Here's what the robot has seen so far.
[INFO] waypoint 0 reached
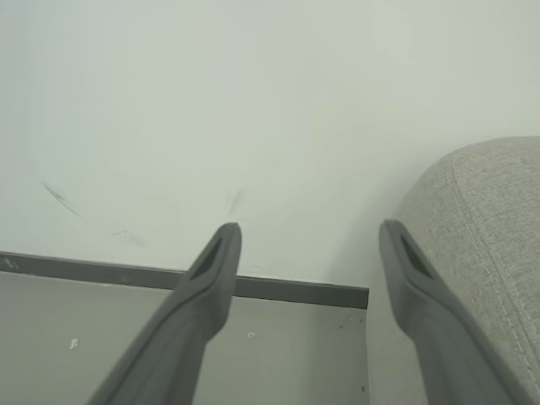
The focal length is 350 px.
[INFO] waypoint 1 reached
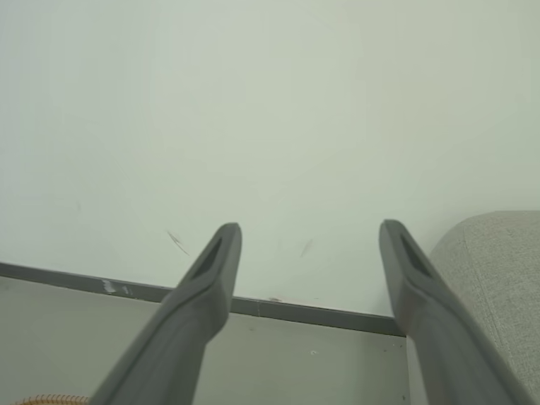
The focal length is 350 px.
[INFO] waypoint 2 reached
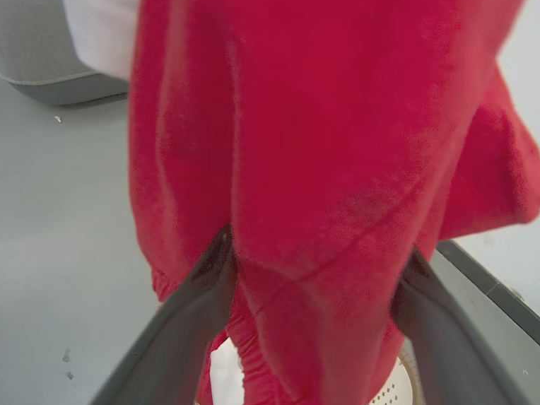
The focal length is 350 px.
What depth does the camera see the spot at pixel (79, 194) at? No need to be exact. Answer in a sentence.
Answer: In camera coordinates, the spot at pixel (79, 194) has a depth of 67 cm.
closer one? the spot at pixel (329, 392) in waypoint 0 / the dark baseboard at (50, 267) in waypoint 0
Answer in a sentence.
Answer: Comparing the spot at pixel (329, 392) in waypoint 0 with the dark baseboard at (50, 267) in waypoint 0, the nearer to the camera is the spot at pixel (329, 392) in waypoint 0.
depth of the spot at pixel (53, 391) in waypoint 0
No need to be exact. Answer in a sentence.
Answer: The range from the camera to the spot at pixel (53, 391) in waypoint 0 is 45 cm.
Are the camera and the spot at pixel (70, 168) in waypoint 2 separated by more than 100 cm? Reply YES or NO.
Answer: NO.
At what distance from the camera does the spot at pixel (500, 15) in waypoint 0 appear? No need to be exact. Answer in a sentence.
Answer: The camera is separated from the spot at pixel (500, 15) in waypoint 0 by 27 cm.
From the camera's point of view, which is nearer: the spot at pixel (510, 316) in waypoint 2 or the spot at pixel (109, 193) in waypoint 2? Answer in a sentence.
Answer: Checking the spot at pixel (510, 316) in waypoint 2 against the spot at pixel (109, 193) in waypoint 2, the one with less depth is the spot at pixel (510, 316) in waypoint 2.
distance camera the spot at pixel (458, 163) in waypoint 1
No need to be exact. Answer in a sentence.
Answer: The photo places the spot at pixel (458, 163) in waypoint 1 at a depth of 46 cm.
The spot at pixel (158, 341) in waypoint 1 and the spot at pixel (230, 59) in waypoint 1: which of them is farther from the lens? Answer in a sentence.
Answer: Comparing how far the spot at pixel (158, 341) in waypoint 1 and the spot at pixel (230, 59) in waypoint 1 are from the camera, the farther is the spot at pixel (230, 59) in waypoint 1.
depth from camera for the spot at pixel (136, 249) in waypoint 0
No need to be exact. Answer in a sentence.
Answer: The estimated depth of the spot at pixel (136, 249) in waypoint 0 from the camera is 54 cm.
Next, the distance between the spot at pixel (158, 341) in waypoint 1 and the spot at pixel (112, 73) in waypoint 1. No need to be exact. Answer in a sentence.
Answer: Between the spot at pixel (158, 341) in waypoint 1 and the spot at pixel (112, 73) in waypoint 1, the distance is 57 cm.
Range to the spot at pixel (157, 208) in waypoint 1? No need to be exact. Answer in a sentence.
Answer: The spot at pixel (157, 208) in waypoint 1 is at a depth of 65 cm.
